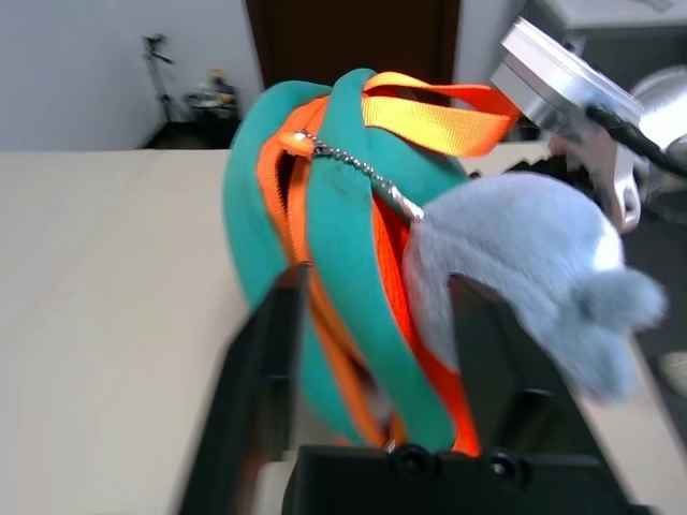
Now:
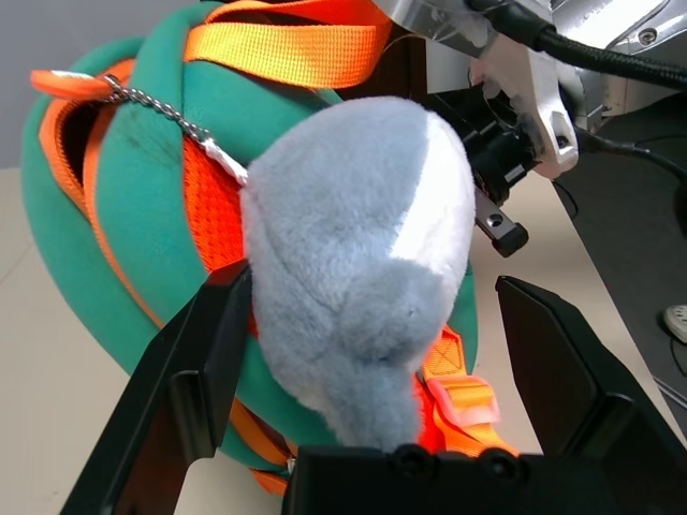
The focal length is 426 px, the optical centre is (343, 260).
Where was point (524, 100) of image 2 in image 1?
[602, 176]
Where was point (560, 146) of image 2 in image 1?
[626, 214]
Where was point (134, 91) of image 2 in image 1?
[338, 151]
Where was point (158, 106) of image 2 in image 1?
[357, 164]
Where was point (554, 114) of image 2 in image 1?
[626, 190]
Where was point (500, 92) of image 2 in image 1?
[581, 167]
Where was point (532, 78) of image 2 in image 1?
[615, 163]
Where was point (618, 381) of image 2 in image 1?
on the gripper
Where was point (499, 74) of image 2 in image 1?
[588, 154]
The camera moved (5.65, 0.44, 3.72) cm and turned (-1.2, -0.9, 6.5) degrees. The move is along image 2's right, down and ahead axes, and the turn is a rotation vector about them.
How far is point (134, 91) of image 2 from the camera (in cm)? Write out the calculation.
Match in image 1: (338, 151)
Lens distortion: small
Without the rotation = (338, 151) rotated by (1.2, 0.9, -6.5) degrees = (332, 142)
Parallax in x = 332 - 134 = 198 px
Pixels from centre = 332 - 343 = -11 px
Depth = (focal length * move right - pixels from centre * move ahead) / parallax = (426 * 5.65 - (-11) * 3.72) / 198 = (2406.9 - (-40.92)) / 198 = 2447.82 / 198 = 12.4 cm
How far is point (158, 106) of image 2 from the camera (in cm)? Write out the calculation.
Match in image 1: (357, 164)
Lens distortion: small
Without the rotation = (357, 164) rotated by (1.2, 0.9, -6.5) degrees = (352, 153)
Parallax in x = 352 - 158 = 194 px
Pixels from centre = 352 - 343 = 9 px
Depth = (focal length * move right - pixels from centre * move ahead) / parallax = (426 * 5.65 - 9 * 3.72) / 194 = (2406.9 - 33.48) / 194 = 2373.42 / 194 = 12.2 cm
